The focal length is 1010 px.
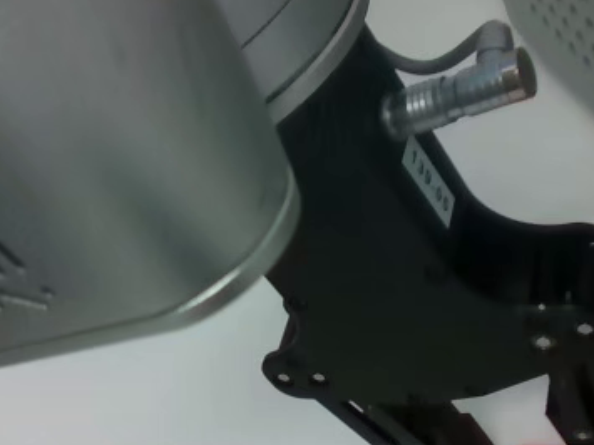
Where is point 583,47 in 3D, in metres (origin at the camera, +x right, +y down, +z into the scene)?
(0.092, -0.056, 0.337)

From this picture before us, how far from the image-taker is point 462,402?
12.33 inches

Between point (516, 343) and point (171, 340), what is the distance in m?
0.21

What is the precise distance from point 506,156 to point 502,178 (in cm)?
1.1

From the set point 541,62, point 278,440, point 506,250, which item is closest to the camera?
point 506,250

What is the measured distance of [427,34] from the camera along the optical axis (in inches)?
17.76

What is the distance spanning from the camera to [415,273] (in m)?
0.19

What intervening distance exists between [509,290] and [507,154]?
7.52 inches

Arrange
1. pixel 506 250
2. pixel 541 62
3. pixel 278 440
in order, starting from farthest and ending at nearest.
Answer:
pixel 541 62 > pixel 278 440 > pixel 506 250

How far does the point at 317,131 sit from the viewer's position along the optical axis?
0.16 metres

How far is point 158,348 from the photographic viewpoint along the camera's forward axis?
389mm

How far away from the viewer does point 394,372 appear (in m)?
0.22

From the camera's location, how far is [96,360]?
0.40m

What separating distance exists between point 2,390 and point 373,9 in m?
0.24

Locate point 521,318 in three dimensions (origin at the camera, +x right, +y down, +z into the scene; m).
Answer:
(0.043, 0.018, 0.195)

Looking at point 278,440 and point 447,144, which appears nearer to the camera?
point 278,440

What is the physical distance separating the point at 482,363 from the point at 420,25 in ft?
0.90

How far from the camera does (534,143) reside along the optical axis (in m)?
0.38

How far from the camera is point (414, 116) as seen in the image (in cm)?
16.4

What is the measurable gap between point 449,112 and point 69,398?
0.881 ft

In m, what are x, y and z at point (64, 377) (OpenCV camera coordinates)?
(-0.093, 0.062, 0.400)

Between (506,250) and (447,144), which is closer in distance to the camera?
(506,250)
